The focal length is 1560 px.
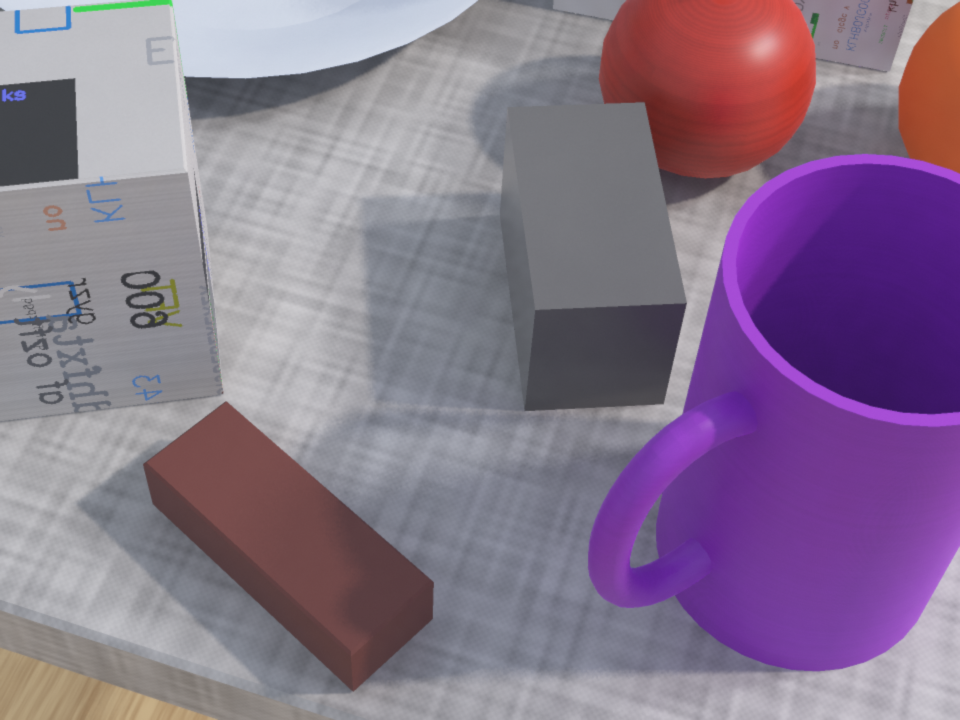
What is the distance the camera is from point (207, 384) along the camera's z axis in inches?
17.66

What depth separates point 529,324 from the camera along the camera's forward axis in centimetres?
43.2

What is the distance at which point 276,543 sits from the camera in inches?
15.78

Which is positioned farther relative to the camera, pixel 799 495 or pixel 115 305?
pixel 115 305

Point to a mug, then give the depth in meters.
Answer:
[804, 461], 0.339 meters

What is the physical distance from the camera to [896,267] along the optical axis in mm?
387

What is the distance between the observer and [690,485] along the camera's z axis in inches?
15.22

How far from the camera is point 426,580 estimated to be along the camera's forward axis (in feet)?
1.299

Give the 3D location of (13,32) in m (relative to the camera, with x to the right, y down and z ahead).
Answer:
(-0.121, -0.085, 0.405)

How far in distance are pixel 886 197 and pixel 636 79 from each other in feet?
0.412

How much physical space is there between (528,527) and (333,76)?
18.9cm

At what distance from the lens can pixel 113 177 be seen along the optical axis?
37.7 cm

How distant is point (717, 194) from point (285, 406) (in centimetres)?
16.0

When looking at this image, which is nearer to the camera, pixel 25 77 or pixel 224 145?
pixel 25 77

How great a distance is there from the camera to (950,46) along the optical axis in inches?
18.55

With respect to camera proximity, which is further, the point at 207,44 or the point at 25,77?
the point at 207,44

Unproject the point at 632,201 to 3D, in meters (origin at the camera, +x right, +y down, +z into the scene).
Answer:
(0.043, -0.045, 0.442)

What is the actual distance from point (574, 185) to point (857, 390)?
0.320ft
